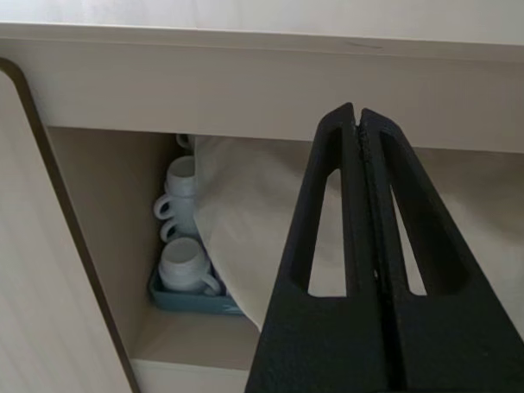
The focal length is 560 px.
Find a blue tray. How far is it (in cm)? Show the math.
Location: (172, 301)
Edges: (148, 286), (230, 315)
Apparent span = sqrt((230 - 148)**2 + (315 - 286)**2) = 87 px
Physical span ~ 12.5 cm
Distance = focal length * physical span / apparent span = 560 * 12.5 / 87 = 80.5 cm
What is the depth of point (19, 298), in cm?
67.0
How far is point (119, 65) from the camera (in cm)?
46.7
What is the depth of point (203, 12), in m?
0.463
